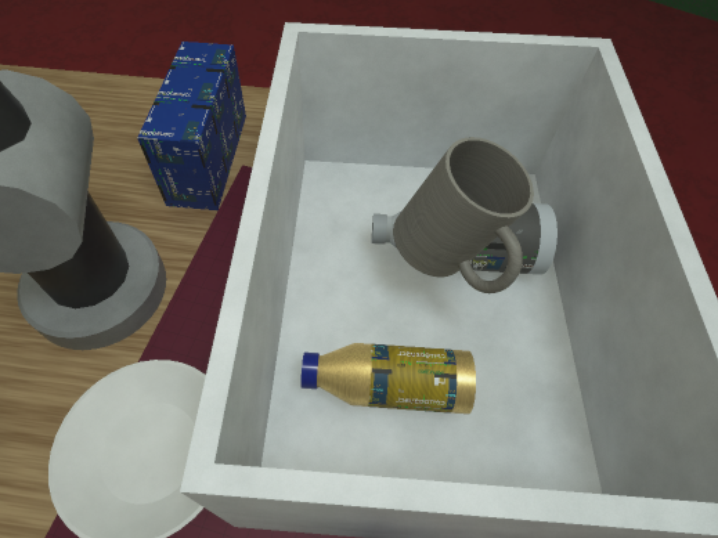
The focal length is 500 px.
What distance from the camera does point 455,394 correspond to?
0.400 meters

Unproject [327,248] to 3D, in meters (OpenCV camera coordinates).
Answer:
(-0.034, -0.022, 0.522)

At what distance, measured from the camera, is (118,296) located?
1.454 ft

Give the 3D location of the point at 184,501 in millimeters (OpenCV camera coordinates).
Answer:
(-133, 177, 380)

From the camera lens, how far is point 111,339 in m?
0.445

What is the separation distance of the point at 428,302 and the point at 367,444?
149 mm

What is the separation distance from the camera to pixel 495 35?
0.455 m

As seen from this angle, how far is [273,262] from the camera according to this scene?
393 mm

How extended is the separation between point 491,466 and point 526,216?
0.221 metres

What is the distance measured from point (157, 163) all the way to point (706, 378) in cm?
47.5

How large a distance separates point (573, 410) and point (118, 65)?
2.264 m

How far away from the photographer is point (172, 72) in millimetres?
509

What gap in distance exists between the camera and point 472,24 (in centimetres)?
233.8

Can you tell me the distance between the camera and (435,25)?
2.320 meters

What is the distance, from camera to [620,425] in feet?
1.277

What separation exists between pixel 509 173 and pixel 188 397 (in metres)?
0.324

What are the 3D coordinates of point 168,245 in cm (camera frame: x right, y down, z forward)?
(-20.3, -2.5, 51.7)

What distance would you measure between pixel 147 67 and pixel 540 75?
2045 mm
